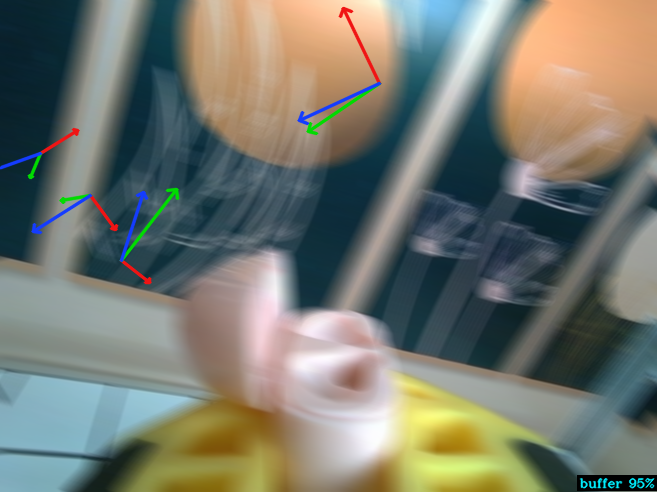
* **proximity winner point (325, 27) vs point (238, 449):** point (238, 449)
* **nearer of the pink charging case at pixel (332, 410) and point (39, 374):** pink charging case at pixel (332, 410)
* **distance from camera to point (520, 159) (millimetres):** 534
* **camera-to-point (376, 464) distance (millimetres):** 60
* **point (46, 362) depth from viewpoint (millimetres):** 477
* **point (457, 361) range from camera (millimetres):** 658
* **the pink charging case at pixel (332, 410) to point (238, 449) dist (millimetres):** 22
